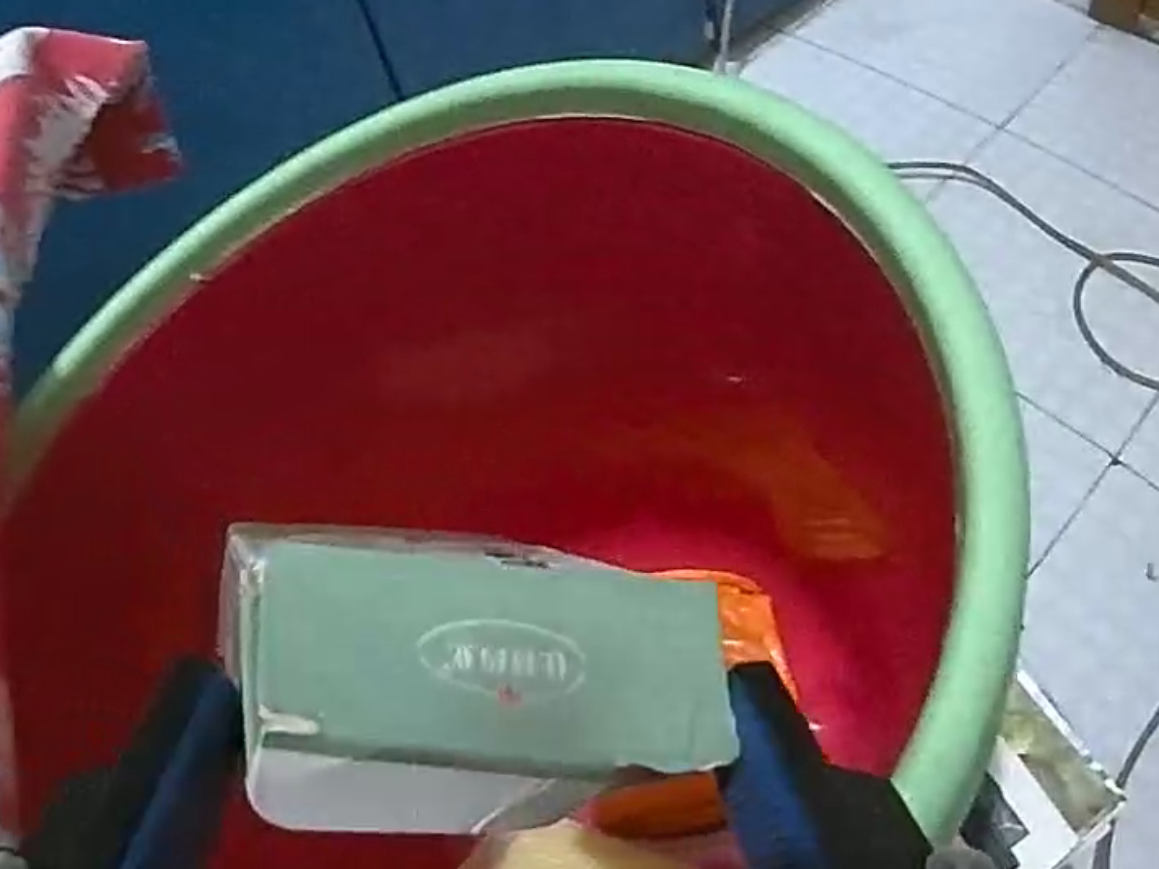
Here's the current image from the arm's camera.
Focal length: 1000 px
Input: Picture-wise, does getting the green box at (477,674) to the red bin at (966,389) require moving it down or up?
Output: up
Input: For the red bin at (966,389) to end up horizontally centred in the image, which way sideways does it need to move?
Output: left
Input: If the green box at (477,674) stays put, which way does the red bin at (966,389) go to reach it, right or left?
Output: left
Input: Quick one: is the red bin at (966,389) farther from the lens than the green box at (477,674), or closer?
Output: farther
Input: Is the green box at (477,674) over 9 centimeters wide? Answer yes or no.
Output: no
